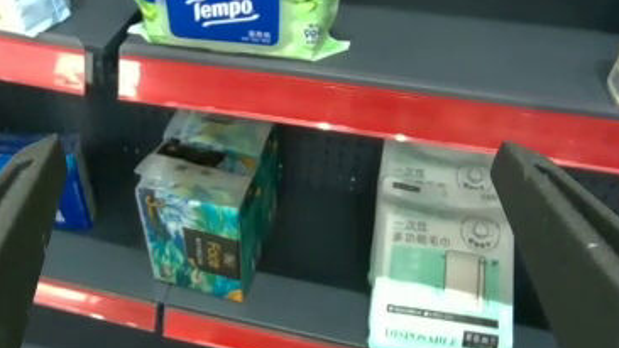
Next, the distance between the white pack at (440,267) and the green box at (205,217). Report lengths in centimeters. 30.4cm
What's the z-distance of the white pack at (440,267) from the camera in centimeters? 72.4cm
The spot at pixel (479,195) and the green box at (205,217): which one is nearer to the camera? the green box at (205,217)
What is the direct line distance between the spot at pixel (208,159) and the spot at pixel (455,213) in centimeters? 33.3cm
